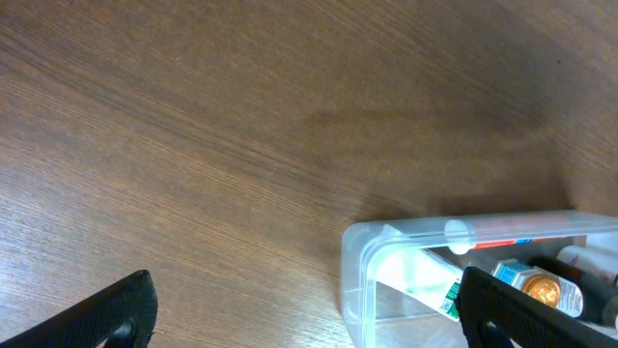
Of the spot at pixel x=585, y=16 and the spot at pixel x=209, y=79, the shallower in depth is the spot at pixel x=209, y=79.
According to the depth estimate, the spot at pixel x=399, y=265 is 31.7 centimeters from the camera.
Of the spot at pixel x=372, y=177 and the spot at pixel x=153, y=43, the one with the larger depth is the spot at pixel x=372, y=177.
